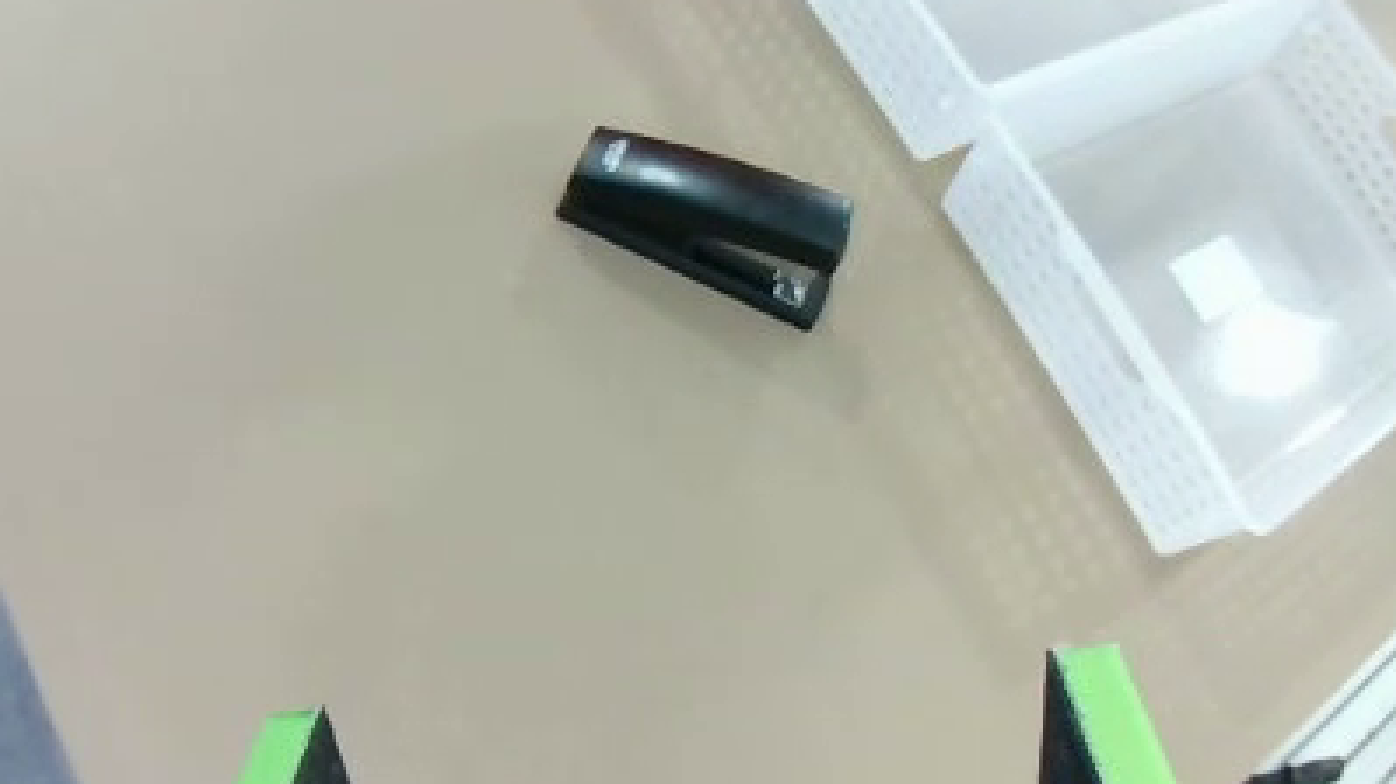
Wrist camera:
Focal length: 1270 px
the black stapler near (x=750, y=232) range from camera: 0.496 metres.
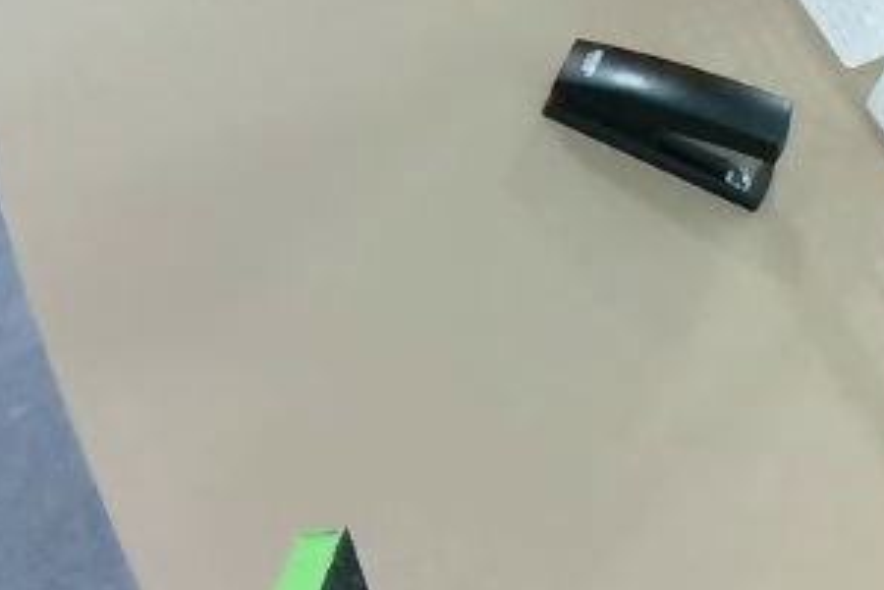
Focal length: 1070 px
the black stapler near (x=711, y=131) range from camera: 0.494 metres.
